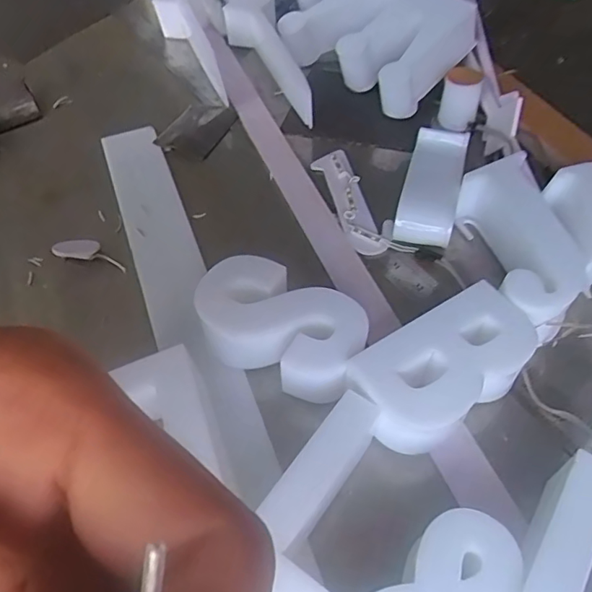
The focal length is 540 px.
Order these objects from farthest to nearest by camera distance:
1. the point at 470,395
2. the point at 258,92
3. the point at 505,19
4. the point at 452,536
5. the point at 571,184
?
the point at 505,19 > the point at 258,92 > the point at 571,184 > the point at 470,395 > the point at 452,536

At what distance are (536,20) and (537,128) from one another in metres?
0.25

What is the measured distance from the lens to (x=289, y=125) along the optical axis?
533 millimetres

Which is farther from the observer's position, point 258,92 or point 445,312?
point 258,92

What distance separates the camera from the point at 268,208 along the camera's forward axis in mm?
470

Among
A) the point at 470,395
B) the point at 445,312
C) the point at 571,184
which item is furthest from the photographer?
the point at 571,184

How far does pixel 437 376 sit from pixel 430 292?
0.10 metres

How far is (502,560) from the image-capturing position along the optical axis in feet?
0.81

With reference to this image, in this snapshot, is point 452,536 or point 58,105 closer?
point 452,536

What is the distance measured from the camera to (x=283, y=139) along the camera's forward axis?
0.51 metres

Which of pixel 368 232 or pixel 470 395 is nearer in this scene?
pixel 470 395

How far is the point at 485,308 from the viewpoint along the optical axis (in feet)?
1.08

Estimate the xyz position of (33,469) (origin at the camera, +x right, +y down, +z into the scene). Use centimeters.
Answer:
(-3.8, 2.5, 7.7)

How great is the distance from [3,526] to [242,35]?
2.035 ft

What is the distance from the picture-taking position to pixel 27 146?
54.2cm

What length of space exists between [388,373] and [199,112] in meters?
0.36

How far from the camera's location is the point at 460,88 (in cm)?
49.0

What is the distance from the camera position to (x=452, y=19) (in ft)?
1.67

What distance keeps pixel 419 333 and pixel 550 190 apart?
17.1 centimetres

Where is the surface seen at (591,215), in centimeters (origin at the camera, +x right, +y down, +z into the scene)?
(21.3, -5.8, 38.6)

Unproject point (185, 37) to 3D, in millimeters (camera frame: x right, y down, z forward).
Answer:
(-129, -304, 631)

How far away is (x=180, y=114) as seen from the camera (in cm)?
54.7

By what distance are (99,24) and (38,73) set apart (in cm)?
14.2
